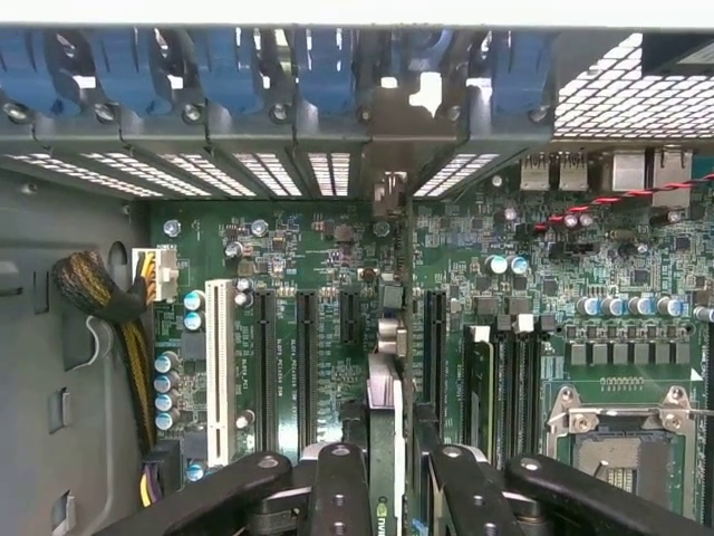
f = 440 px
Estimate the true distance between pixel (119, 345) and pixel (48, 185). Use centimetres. 7.6 cm or so.
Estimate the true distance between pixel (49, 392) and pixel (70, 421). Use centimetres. 1.7 cm or so.
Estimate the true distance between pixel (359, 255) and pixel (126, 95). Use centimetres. 13.3 cm or so.
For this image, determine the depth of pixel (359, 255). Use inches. The depth is 8.3 in.
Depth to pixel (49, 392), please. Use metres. Somewhere near 0.149 m.
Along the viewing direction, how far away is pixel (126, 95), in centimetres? Estimated at 9.2 cm.
